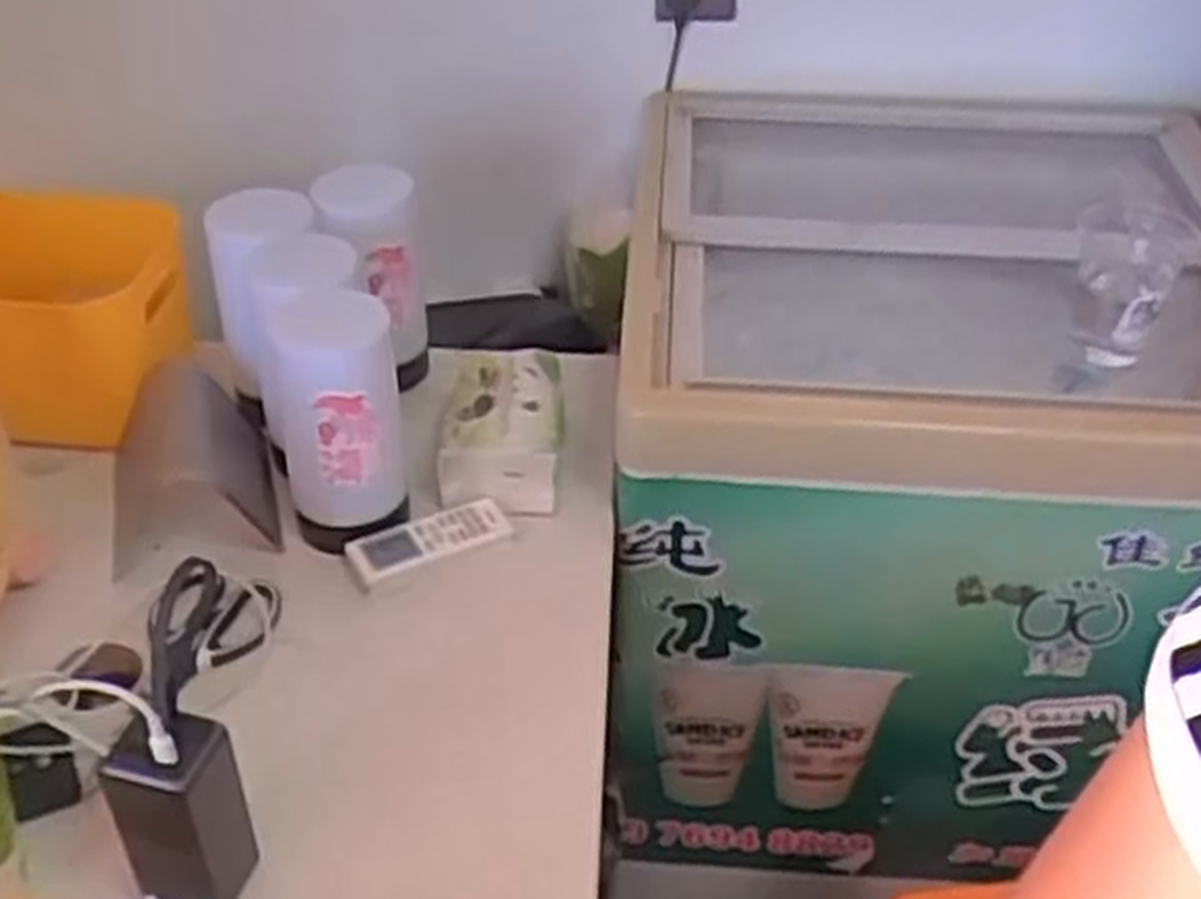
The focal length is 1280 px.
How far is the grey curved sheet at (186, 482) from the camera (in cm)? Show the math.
Edges: (191, 357), (115, 580)
True size ≈ 18.2 cm
Size in pixels = √((191 − 115)² + (580 − 357)²) = 236 px
Distance = focal length × true size ÷ size in pixels = 1280 × 18.2 ÷ 236 = 98.7 cm
